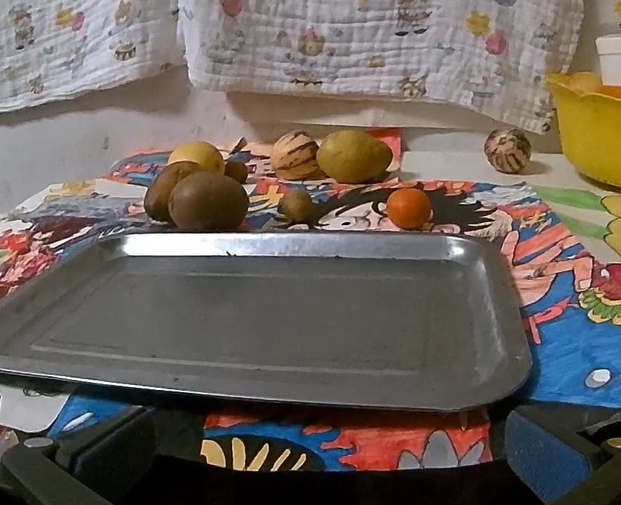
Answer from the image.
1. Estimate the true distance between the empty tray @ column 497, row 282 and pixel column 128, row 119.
23.7 in
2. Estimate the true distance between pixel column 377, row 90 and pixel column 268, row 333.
16.2 in
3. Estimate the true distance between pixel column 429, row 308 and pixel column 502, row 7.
16.5 in
